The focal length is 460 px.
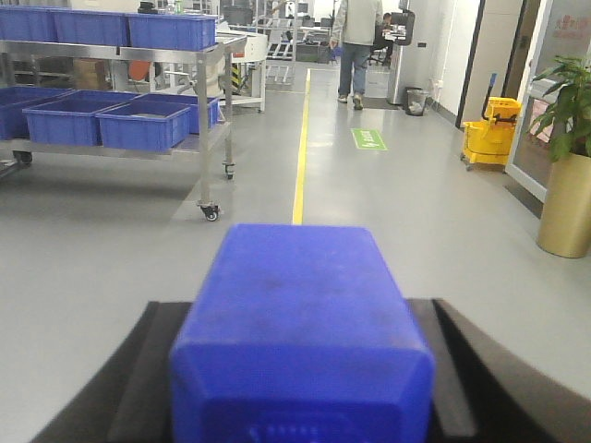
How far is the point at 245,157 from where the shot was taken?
3.510 meters

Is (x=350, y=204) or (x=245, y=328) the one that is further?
(x=350, y=204)

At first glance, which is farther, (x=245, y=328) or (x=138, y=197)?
(x=138, y=197)

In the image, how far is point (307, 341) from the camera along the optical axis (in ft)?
0.258

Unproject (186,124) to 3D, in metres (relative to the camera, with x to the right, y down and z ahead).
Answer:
(-0.619, -0.464, 2.607)

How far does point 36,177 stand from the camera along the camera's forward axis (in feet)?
9.498

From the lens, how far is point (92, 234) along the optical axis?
2.234m

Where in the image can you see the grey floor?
[112,249]

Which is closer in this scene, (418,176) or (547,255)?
(547,255)

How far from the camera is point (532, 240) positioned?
2.473 meters

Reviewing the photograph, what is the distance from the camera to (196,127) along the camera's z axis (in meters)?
2.677

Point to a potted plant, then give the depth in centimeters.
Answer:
(564,175), 219.1 centimeters

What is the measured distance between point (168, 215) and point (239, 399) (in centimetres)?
249.3

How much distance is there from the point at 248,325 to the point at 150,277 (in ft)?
6.352

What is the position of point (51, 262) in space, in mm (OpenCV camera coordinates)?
(-1047, 244, 1987)

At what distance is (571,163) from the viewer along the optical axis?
2148 mm

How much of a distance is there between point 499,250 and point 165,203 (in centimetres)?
181.3

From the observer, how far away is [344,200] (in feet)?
9.244

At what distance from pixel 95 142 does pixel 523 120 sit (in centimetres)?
257.3
